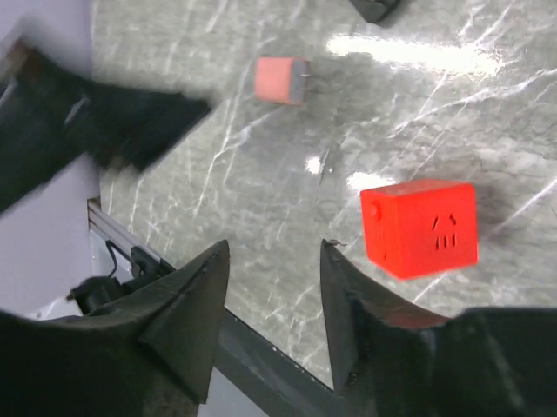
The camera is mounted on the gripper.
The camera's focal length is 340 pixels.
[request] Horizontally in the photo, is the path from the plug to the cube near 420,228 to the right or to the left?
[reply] right
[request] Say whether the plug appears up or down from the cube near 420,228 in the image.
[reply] up
